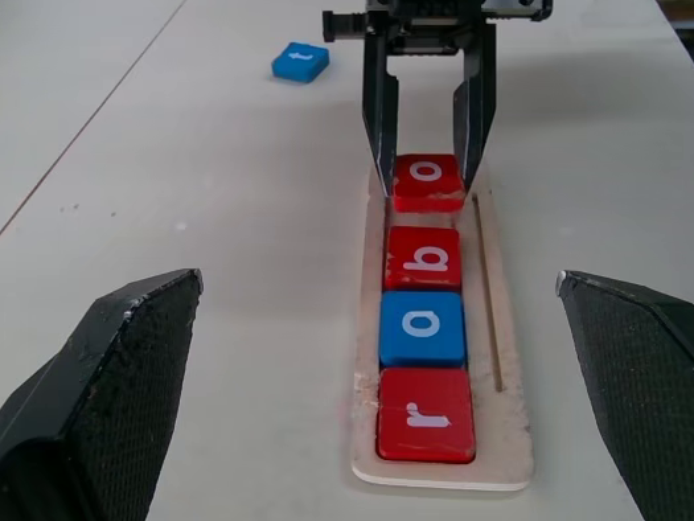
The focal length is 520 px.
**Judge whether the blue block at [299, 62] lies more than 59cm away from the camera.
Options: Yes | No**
No

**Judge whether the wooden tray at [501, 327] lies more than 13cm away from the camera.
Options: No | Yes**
Yes

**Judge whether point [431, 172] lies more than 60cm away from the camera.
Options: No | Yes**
No

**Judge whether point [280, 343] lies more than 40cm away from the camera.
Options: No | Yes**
No

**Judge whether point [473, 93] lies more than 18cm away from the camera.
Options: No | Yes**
Yes

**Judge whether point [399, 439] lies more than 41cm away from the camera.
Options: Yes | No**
No

